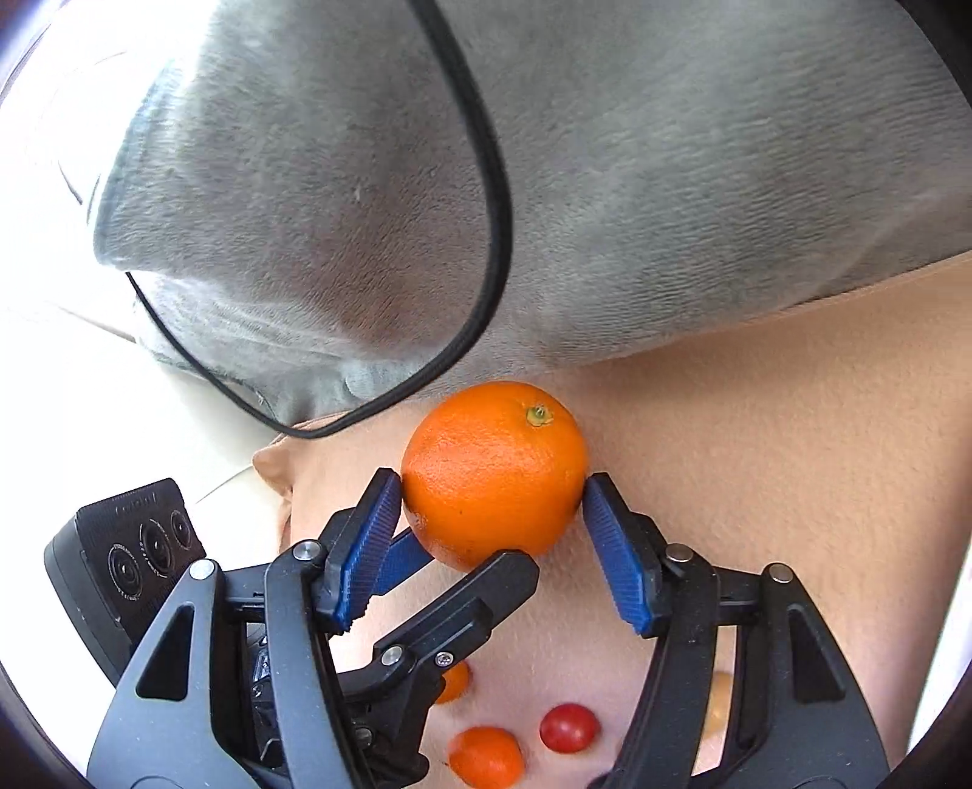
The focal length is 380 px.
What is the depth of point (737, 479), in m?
0.104
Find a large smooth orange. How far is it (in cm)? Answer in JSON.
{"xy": [494, 467], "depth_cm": 10.3}
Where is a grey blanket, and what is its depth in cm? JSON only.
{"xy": [710, 162], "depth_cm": 4.6}
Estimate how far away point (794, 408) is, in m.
0.095
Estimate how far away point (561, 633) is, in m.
0.127
